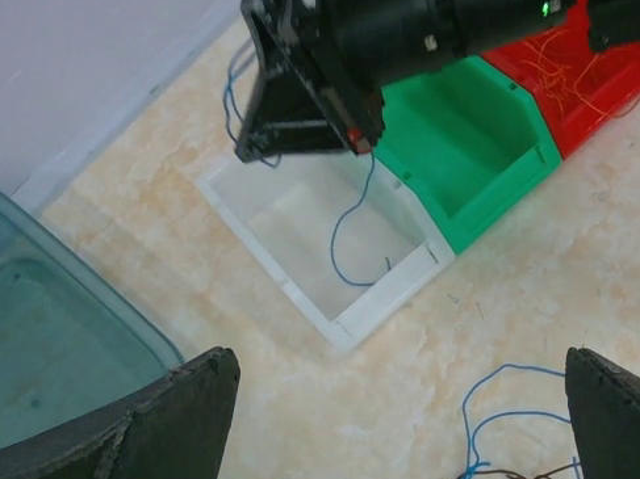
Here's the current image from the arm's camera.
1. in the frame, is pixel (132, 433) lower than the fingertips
yes
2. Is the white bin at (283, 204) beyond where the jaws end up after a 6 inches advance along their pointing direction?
yes
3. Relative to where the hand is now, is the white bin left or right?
left
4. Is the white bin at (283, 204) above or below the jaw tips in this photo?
above
